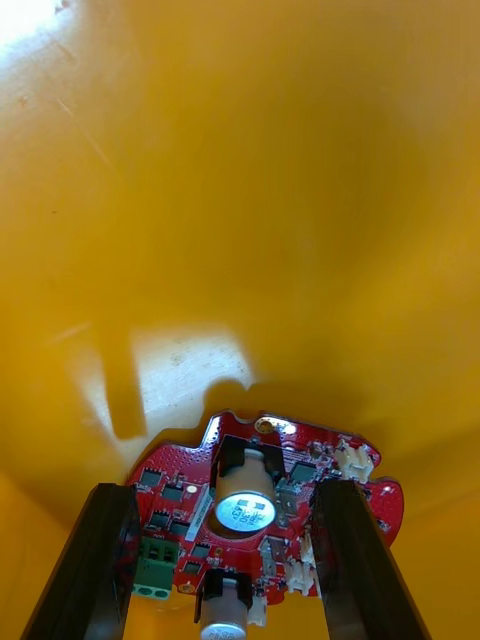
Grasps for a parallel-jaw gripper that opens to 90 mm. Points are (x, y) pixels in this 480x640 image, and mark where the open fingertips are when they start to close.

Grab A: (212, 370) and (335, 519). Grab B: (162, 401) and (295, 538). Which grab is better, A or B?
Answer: B

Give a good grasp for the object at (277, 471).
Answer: [[175, 483], [322, 469]]

